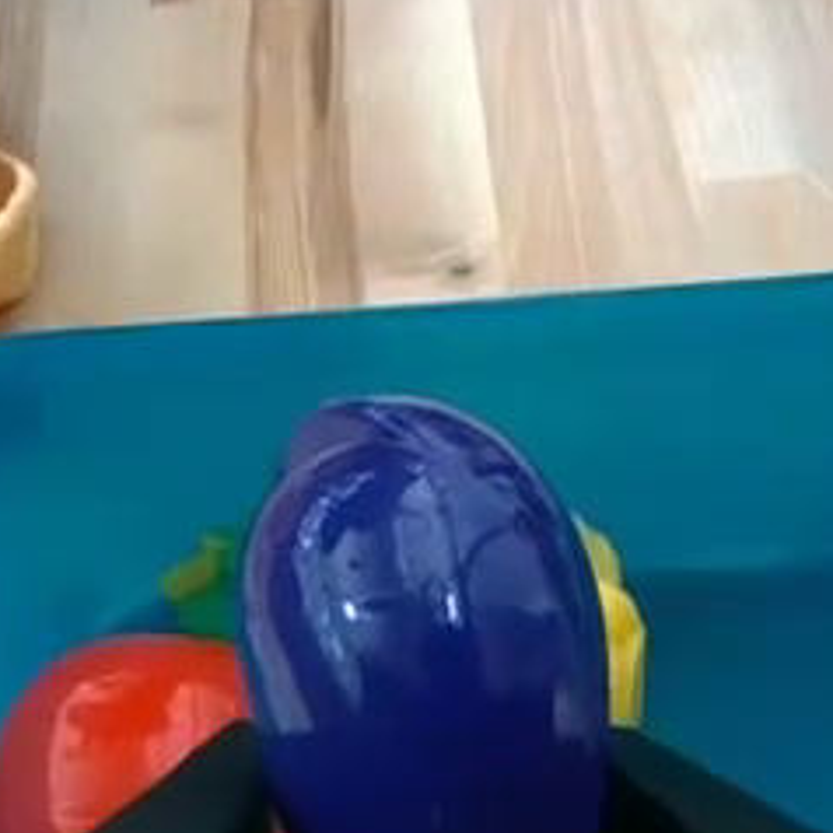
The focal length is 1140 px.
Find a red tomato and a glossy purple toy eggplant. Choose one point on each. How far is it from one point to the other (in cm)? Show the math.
Red tomato: pixel (134, 698), depth ≈ 16.1 cm
Glossy purple toy eggplant: pixel (425, 628), depth ≈ 7.9 cm
Offset in the image plane ≈ 3.7 cm
Depth offset = 16.1 − 7.9 = 8.2 cm
Total distance = √(offset in the image plane² + depth offset²) = √(3.7² + 8.2²) = 9.0 cm
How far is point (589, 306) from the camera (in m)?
0.17
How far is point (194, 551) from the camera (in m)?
0.21
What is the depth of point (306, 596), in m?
0.08
